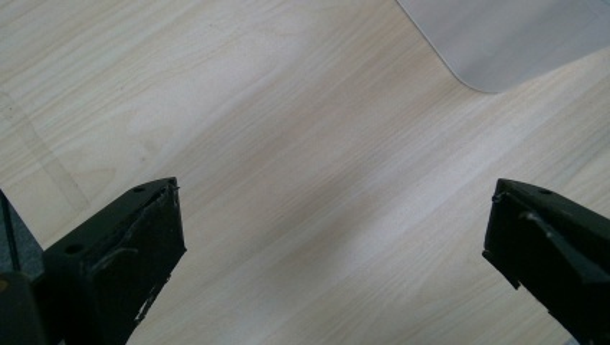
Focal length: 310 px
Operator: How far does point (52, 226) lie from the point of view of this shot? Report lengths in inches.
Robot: 7.1 inches.
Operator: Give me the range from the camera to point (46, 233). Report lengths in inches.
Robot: 7.0 inches.
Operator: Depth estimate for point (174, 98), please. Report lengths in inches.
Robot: 7.2 inches.
